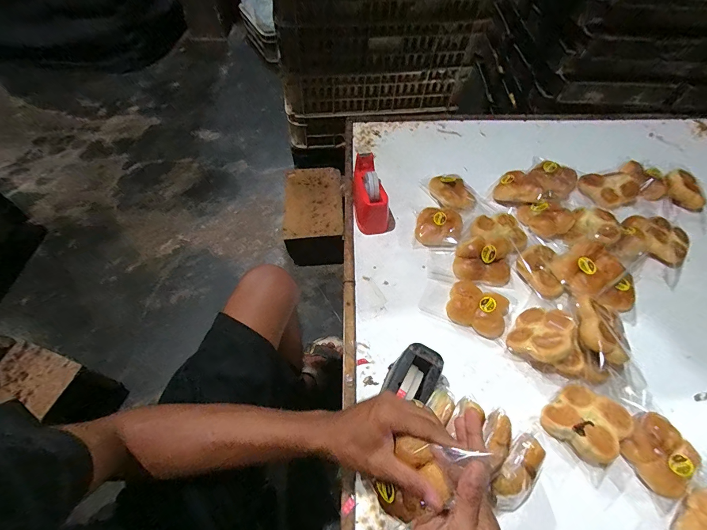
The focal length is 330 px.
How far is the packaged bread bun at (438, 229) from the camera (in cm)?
82.1
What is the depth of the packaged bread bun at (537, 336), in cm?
65.7
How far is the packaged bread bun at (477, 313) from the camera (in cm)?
70.8
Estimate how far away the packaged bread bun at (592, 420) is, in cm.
58.4
